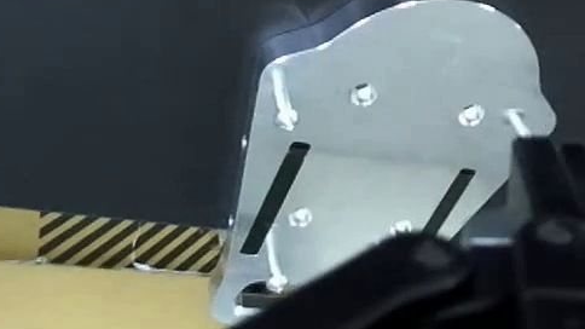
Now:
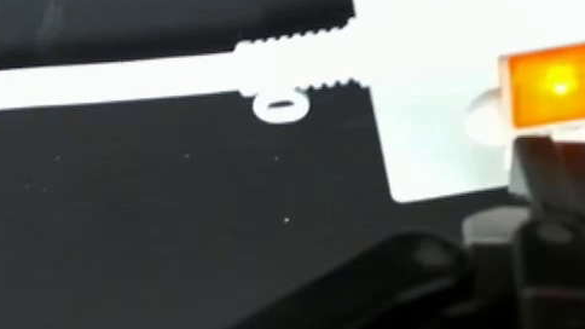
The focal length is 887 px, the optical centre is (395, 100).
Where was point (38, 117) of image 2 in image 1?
out of view
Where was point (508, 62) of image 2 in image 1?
out of view
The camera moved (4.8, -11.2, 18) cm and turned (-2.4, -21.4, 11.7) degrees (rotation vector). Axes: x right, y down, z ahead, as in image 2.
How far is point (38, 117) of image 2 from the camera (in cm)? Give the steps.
In image 1: out of view, so can't triangulate
Depth ≈ 22.8 cm
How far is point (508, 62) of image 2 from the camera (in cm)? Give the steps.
In image 1: out of view, so can't triangulate
Depth ≈ 18.2 cm
